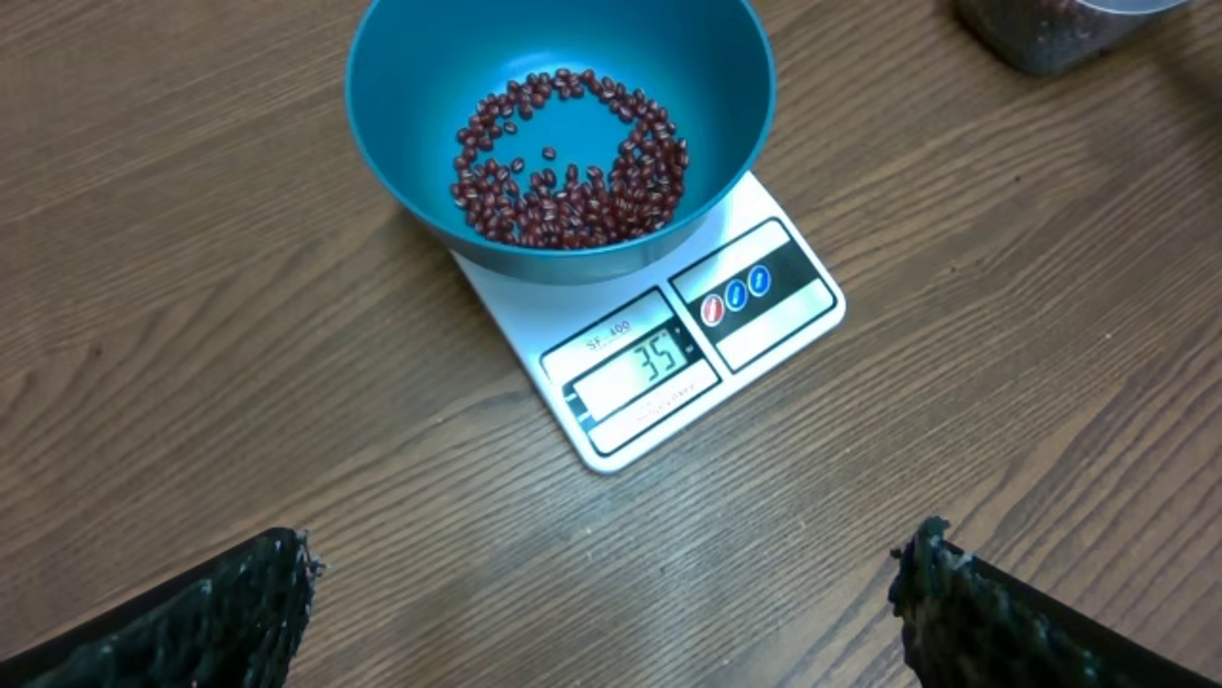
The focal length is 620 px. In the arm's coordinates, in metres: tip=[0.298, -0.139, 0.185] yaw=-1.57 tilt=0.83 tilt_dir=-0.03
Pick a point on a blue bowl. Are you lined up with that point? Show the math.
Blue bowl: pixel (440, 50)
Spot straight below the gripper: (598, 580)
Gap right in the picture: about -0.076 m
Gap up in the picture: about 0.226 m
Picture right, in the arm's axes = (cos(yaw), sin(yaw)) = (cos(-1.57), sin(-1.57)) = (0.001, -1.000)
Picture up, in the arm's axes = (-sin(yaw), cos(yaw)) = (1.000, 0.001)
Move = gap right * picture right + gap up * picture up = -0.076 * (0.001, -1.000) + 0.226 * (1.000, 0.001) = (0.226, 0.076) m
New position = tip + move = (0.298, -0.139) + (0.226, 0.076) = (0.524, -0.063) m
Length of the move = sqrt(0.226^2 + 0.076^2) = 0.238 m
Lined up (within 0.02 m)? 0.238 >= 0.02, so no
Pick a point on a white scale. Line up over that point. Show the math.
White scale: pixel (642, 344)
Spot straight below the gripper: (598, 580)
Gap right in the picture: about 0.019 m
Gap up in the picture: about 0.104 m
Picture right, in the arm's axes = (cos(yaw), sin(yaw)) = (cos(-1.57), sin(-1.57)) = (0.001, -1.000)
Picture up, in the arm's axes = (-sin(yaw), cos(yaw)) = (1.000, 0.001)
Move = gap right * picture right + gap up * picture up = 0.019 * (0.001, -1.000) + 0.104 * (1.000, 0.001) = (0.104, -0.019) m
New position = tip + move = (0.298, -0.139) + (0.104, -0.019) = (0.402, -0.158) m
Length of the move = sqrt(0.104^2 + (-0.019)^2) = 0.106 m
Lined up to begin with (within 0.02 m)? 0.106 >= 0.02, so no
